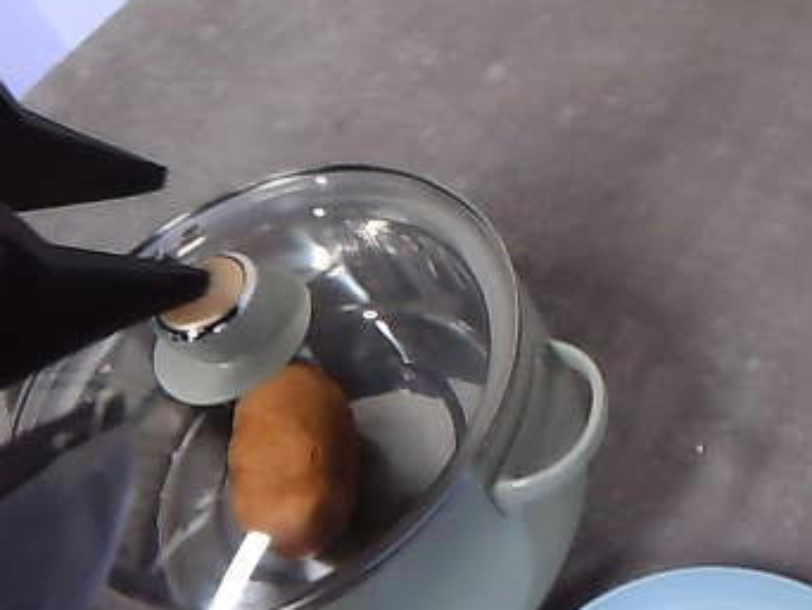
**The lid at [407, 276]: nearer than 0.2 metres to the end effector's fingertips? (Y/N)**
N

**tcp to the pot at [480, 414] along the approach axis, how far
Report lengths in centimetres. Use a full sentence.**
The approach depth from the fingertips to the pot at [480, 414] is about 25 centimetres.

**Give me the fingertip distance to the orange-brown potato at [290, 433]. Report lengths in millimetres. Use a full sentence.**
The gap between the jaw tips and the orange-brown potato at [290, 433] is about 364 millimetres.

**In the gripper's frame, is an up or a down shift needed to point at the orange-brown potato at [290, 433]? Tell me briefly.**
It's down in the gripper's frame.

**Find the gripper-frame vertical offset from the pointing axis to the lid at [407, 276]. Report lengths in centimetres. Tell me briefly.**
You'd move 15 centimetres down.

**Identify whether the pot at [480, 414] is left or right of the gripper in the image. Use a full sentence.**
In this image, the pot at [480, 414] sits on the gripper's left.

